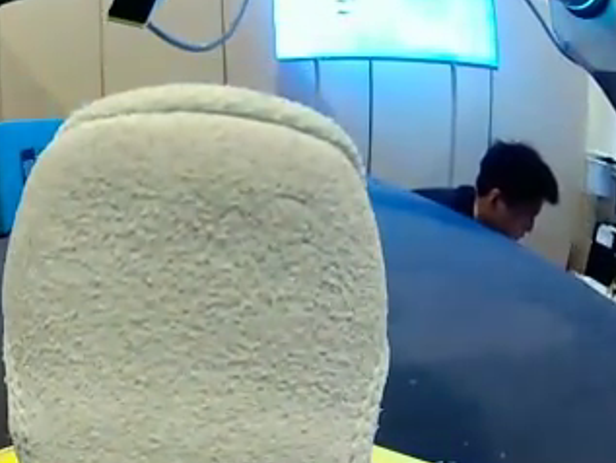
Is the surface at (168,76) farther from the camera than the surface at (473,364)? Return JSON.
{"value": true}
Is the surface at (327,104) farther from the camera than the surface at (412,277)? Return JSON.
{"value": true}
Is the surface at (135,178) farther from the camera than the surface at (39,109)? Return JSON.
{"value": false}
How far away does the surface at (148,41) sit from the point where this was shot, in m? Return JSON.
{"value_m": 2.12}
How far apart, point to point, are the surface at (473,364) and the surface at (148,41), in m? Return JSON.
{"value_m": 2.45}
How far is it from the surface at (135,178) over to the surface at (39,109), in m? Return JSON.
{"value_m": 2.82}
